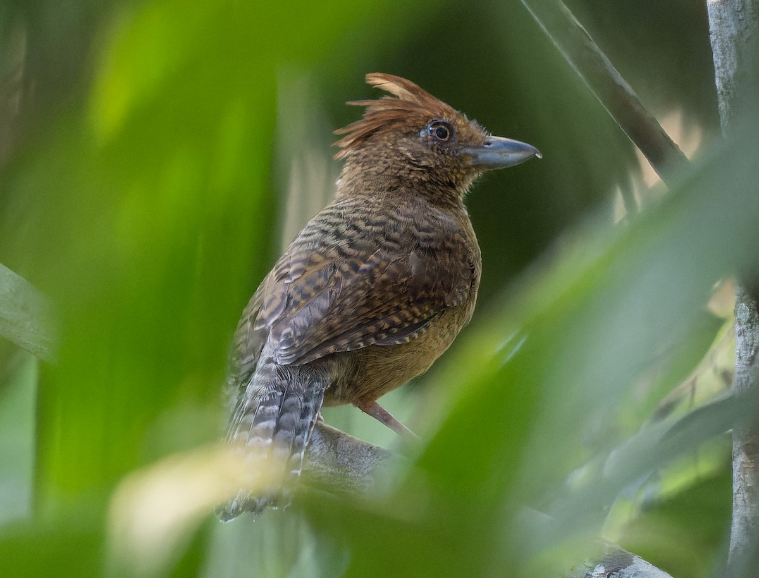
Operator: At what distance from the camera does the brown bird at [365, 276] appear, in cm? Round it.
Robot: 44cm
